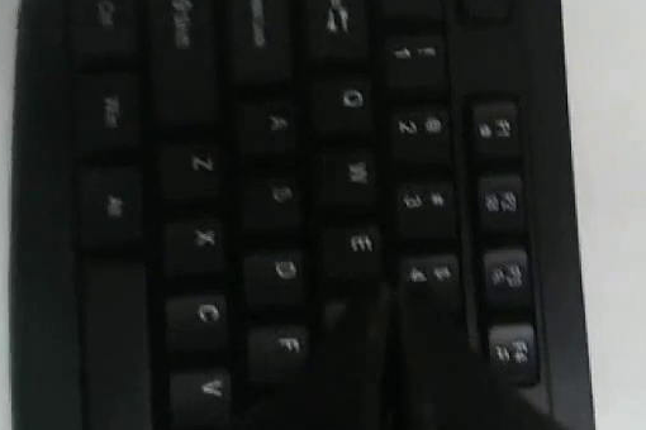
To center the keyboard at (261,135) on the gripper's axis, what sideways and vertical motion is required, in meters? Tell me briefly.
Go 0.031 meters left and 0.032 meters up.
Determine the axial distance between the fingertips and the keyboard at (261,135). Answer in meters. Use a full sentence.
Along the tool axis, the keyboard at (261,135) sits beyond the tool tip by 0.047 meters.
